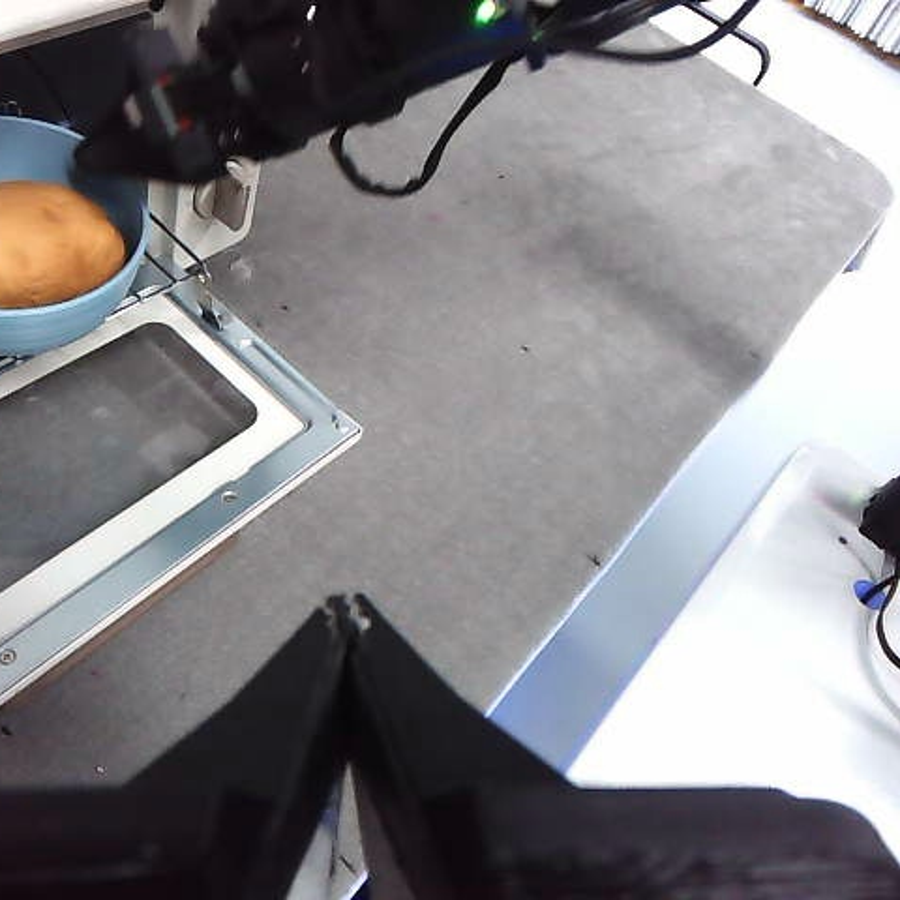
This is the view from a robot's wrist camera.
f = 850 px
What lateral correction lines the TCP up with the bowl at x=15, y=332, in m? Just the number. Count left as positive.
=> +0.142
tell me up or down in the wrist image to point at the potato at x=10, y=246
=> up
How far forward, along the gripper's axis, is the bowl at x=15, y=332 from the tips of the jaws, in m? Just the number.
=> 0.256
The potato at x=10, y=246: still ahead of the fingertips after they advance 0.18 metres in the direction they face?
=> Yes.
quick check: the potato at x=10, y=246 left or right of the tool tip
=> left
